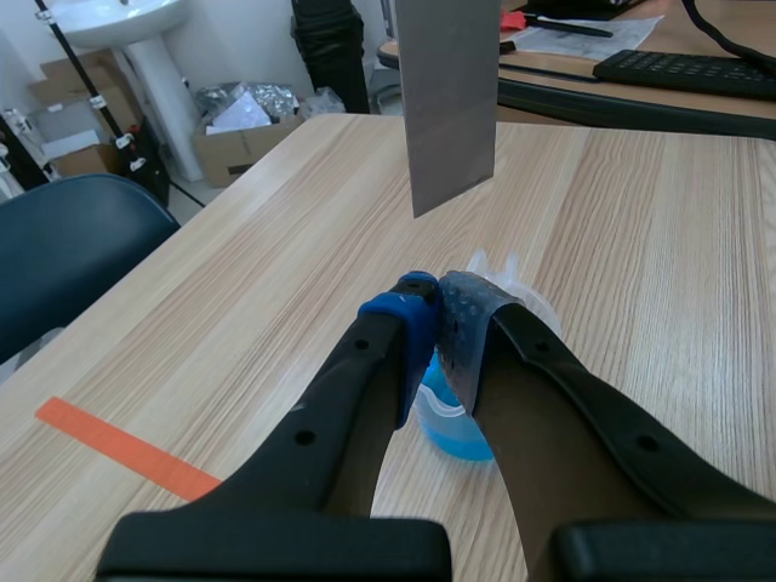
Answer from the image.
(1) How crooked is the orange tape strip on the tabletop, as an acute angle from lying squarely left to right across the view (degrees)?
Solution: 26°.
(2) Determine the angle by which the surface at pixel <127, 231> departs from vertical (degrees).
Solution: 37°.
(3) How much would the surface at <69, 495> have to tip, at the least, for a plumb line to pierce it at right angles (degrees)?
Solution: 0°.
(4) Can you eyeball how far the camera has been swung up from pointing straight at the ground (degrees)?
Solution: 47°.
